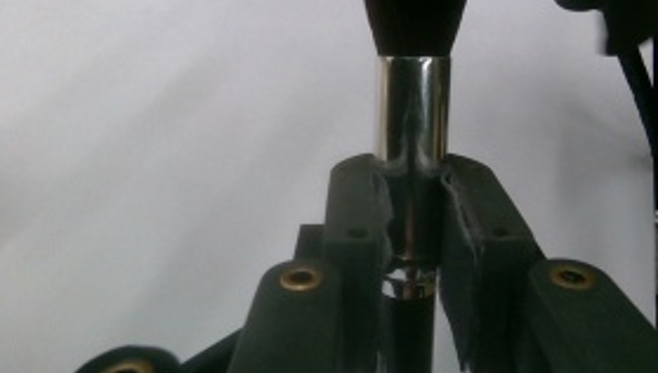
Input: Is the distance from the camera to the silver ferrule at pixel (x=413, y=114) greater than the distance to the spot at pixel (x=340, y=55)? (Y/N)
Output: N
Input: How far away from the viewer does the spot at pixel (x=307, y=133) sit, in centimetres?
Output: Maybe 29.5 centimetres.
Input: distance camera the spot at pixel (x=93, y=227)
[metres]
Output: I'd estimate 0.238 metres.
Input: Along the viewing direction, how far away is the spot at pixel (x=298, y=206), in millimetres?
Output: It's roughly 256 millimetres from the lens.
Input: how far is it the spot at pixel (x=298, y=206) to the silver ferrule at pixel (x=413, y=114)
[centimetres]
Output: Straight line: 17.3 centimetres.
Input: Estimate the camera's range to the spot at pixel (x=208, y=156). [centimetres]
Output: 27.5 centimetres, roughly.
